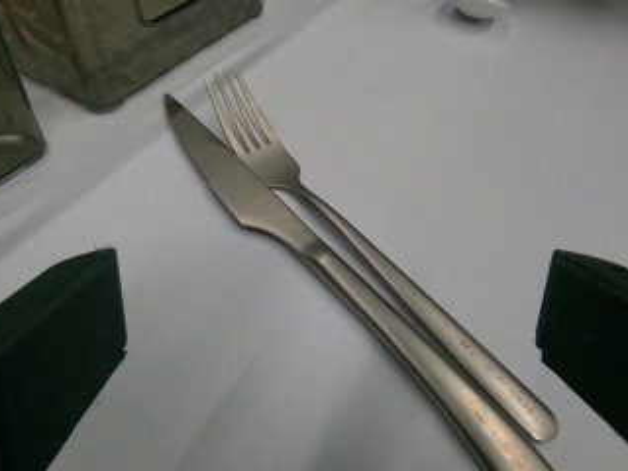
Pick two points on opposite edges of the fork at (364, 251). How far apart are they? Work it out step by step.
Actual size: about 22.2 cm
Opposite edges: (206, 79), (538, 440)
Size in pixels = sqrt((538 - 206)^2 + (440 - 79)^2) = 490 px
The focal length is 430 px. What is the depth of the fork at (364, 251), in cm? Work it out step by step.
Depth = focal length * actual size / size in pixels = 430 * 22.2 / 490 = 19.5 cm
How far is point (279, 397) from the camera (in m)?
0.136
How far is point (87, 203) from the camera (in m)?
0.177
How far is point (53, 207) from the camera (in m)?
0.174
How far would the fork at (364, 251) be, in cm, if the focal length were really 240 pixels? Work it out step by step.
Depth = focal length * actual size / size in pixels = 240 * 22.2 / 490 = 10.9 cm
